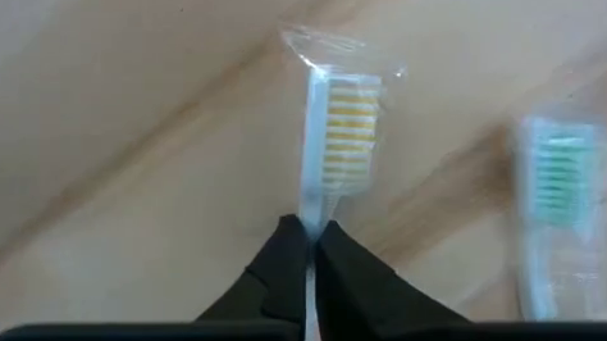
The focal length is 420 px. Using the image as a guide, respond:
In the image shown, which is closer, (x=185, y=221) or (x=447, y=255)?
(x=185, y=221)

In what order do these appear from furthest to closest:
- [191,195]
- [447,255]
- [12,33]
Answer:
[447,255] → [191,195] → [12,33]

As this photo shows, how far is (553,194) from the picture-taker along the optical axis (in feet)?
0.408

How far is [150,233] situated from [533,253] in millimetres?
114

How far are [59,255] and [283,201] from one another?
0.188 ft

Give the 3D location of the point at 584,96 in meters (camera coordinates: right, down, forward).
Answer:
(0.077, -0.020, 0.120)

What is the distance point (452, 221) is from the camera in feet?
0.401

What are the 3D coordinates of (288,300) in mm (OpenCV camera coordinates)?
(-2, 20, 65)

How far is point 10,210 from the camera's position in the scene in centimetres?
9.1

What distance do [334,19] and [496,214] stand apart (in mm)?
74

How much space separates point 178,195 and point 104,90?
0.030m

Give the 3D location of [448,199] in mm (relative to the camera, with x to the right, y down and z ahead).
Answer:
(40, 8, 120)

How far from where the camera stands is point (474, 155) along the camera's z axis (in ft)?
0.384

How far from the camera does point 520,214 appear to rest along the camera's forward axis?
12.7 centimetres

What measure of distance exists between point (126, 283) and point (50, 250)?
0.020 meters

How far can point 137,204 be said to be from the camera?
9.8 centimetres

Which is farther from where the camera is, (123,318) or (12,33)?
(123,318)

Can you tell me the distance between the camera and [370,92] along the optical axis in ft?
0.340

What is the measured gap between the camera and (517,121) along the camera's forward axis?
117 millimetres

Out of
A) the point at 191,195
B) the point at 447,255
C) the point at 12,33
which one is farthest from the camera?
the point at 447,255

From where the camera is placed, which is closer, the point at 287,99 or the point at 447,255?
the point at 287,99

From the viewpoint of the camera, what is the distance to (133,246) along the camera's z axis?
10.1 centimetres
